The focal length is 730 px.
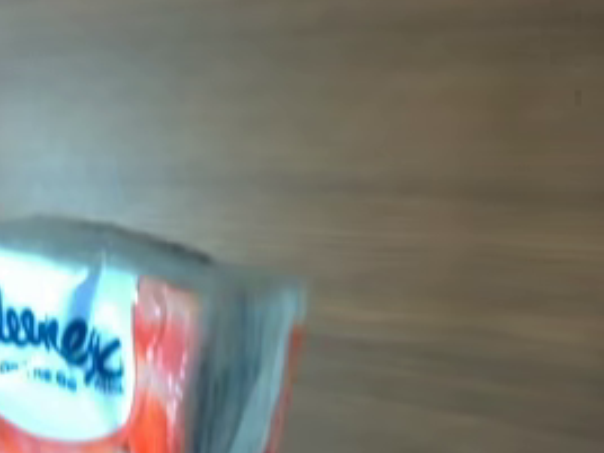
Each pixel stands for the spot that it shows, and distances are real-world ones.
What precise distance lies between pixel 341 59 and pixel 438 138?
4.8cm

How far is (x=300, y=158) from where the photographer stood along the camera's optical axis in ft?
0.920

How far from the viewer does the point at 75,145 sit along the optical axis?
311 mm

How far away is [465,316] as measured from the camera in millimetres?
255

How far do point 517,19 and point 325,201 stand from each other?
8.9 cm

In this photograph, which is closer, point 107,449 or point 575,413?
point 107,449

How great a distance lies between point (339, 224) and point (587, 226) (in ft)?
0.261

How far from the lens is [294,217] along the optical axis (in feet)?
0.909

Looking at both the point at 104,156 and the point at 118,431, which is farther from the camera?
the point at 104,156

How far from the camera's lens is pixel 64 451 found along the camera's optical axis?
99 millimetres

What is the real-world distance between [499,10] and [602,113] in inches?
1.97

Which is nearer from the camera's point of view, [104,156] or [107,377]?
[107,377]

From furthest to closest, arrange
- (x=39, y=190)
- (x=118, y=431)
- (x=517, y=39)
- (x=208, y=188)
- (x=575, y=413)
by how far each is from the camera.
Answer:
1. (x=39, y=190)
2. (x=208, y=188)
3. (x=517, y=39)
4. (x=575, y=413)
5. (x=118, y=431)

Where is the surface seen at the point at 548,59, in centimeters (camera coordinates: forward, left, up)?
(26.1, -8.0, 5.5)

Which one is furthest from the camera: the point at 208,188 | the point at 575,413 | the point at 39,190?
the point at 39,190

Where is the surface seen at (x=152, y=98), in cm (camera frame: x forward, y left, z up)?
(30.3, 6.3, 5.4)

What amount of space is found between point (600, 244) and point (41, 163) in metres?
0.222

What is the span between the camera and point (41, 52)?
12.78 inches

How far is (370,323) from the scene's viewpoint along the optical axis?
26.3 centimetres

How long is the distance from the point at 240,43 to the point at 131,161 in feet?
0.214

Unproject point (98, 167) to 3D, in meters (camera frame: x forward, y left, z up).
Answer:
(0.305, 0.088, 0.025)

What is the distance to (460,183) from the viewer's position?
0.861 ft

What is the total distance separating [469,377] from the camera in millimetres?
252
